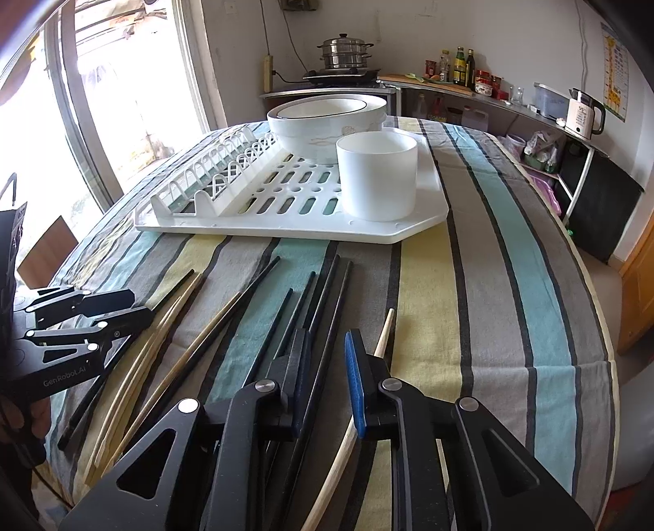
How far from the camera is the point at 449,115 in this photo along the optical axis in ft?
3.539

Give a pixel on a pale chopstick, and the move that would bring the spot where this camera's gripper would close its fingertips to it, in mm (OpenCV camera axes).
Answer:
(384, 331), offset (35, -2, 18)

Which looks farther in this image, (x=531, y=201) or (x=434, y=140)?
(x=434, y=140)

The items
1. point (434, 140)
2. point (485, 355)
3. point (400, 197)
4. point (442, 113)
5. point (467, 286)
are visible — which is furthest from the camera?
point (442, 113)

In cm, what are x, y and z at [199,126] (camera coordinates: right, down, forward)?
(-65.1, -76.6, 102.2)

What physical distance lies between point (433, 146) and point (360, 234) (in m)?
0.279

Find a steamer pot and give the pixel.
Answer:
[346,53]

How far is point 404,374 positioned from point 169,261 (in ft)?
0.749

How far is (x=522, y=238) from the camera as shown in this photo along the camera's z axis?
7.58 inches

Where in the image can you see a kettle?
(585, 110)

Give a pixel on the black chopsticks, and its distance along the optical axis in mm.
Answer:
[334, 315], 160 mm

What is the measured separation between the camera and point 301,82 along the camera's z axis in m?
1.208

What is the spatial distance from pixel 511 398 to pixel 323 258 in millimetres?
170

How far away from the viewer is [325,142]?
0.249 meters

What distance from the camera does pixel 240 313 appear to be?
0.170 metres

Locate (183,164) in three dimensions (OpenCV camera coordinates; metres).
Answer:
(-0.281, -0.217, 0.409)

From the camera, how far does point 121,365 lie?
5.64 inches

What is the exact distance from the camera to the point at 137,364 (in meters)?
0.142

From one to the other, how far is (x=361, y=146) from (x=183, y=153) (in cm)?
49.1

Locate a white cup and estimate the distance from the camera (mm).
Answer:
[376,180], 175 mm

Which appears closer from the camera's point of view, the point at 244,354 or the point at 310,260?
the point at 244,354

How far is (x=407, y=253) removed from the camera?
19.3cm

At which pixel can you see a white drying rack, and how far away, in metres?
(286,233), 0.201 metres
